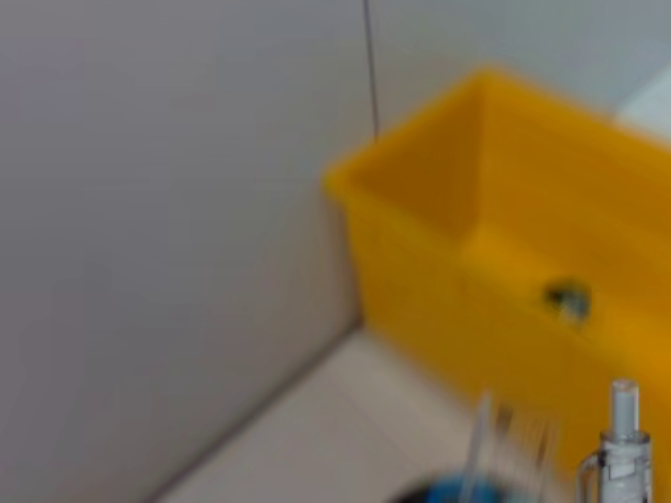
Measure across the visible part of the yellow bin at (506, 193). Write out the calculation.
True span ~ 17.3 cm
Edge pixels: (468, 398), (646, 138)
Span in the image = sqrt((646 - 468)**2 + (398 - 138)**2) = 315 px
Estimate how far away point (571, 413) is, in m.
0.386
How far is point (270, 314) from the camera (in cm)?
44.2
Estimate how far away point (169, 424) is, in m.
0.414
